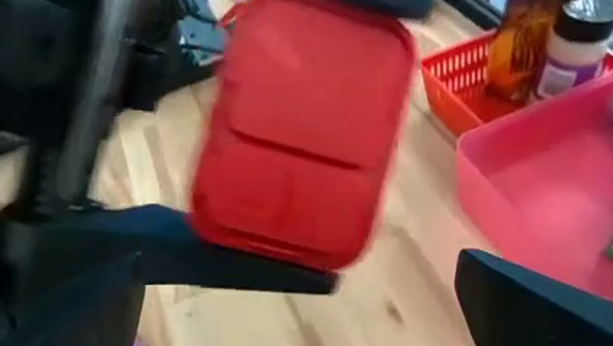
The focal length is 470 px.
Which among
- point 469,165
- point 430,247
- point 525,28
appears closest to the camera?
point 469,165

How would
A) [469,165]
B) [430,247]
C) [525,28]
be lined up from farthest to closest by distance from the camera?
[525,28] → [430,247] → [469,165]

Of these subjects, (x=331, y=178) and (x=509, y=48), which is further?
(x=509, y=48)

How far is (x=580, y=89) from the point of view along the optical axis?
42.4cm

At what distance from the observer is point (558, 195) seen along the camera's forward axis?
42.8 cm

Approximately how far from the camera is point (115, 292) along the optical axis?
0.281 feet

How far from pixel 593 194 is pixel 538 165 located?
0.05 meters

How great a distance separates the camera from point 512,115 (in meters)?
0.41

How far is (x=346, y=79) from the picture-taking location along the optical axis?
0.378ft

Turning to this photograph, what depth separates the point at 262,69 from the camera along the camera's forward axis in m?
0.11

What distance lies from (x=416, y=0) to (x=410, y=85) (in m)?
0.02

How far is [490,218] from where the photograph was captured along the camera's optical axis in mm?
385

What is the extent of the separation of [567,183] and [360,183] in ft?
1.27

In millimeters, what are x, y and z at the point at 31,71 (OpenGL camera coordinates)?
(-72, 26, -118)

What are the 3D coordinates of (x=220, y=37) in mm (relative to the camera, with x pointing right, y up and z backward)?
(-112, 173, -606)

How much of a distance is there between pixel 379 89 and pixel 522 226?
0.27 metres

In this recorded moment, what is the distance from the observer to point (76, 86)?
12.3cm

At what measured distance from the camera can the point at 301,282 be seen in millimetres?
118

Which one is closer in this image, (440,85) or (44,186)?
(44,186)

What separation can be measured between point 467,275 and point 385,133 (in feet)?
0.12

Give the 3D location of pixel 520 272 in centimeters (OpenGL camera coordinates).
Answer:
(4.1, -1.9, -9.3)

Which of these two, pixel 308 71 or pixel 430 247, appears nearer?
pixel 308 71

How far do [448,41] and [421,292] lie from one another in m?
0.34
